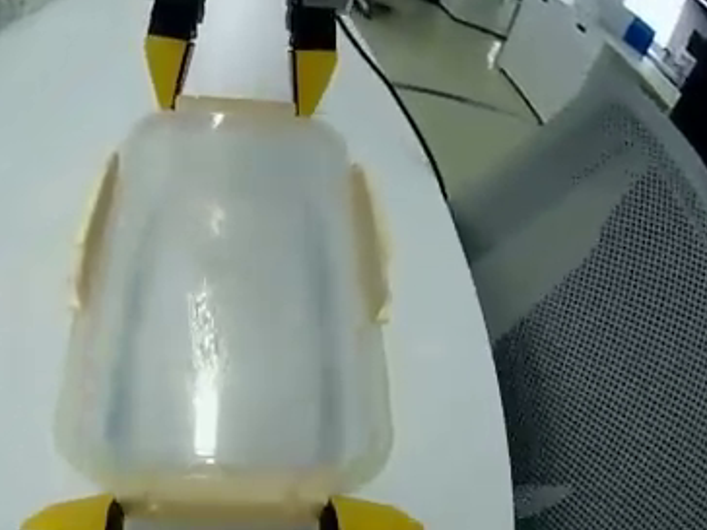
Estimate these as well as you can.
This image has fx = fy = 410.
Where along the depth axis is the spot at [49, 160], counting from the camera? ~0.231 meters
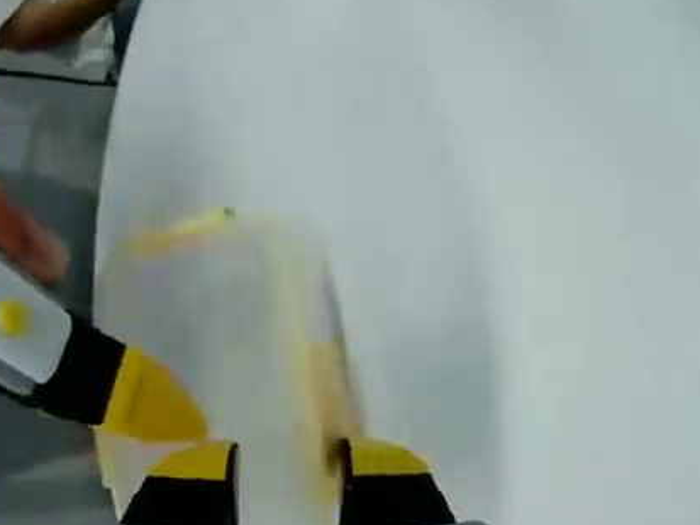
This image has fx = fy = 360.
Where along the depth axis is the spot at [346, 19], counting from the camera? ~0.244 meters
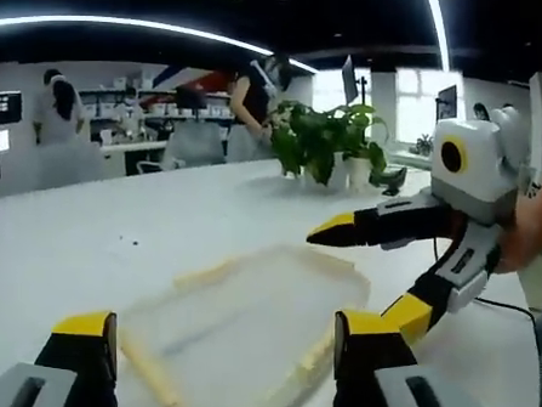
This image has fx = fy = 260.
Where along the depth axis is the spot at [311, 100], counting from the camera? ~5.865 meters
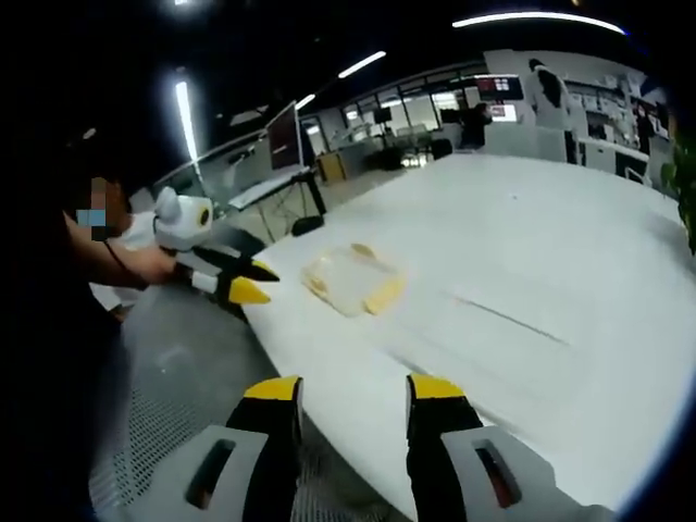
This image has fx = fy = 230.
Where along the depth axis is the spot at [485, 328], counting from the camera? ~0.216 meters
